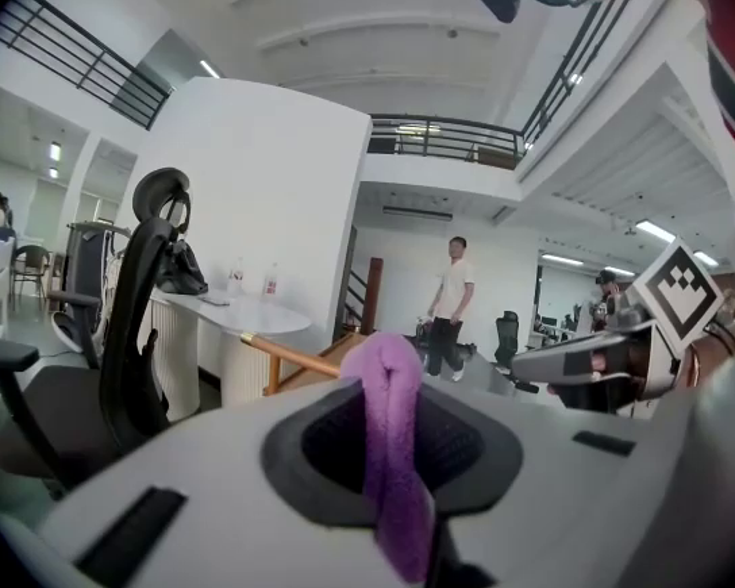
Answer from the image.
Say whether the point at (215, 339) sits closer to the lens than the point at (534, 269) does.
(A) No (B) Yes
(B) Yes
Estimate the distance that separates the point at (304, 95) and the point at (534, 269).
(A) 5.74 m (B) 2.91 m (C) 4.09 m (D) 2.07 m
(C) 4.09 m
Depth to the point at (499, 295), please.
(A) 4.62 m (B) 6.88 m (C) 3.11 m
(C) 3.11 m
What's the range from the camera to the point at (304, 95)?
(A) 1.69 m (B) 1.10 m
(B) 1.10 m
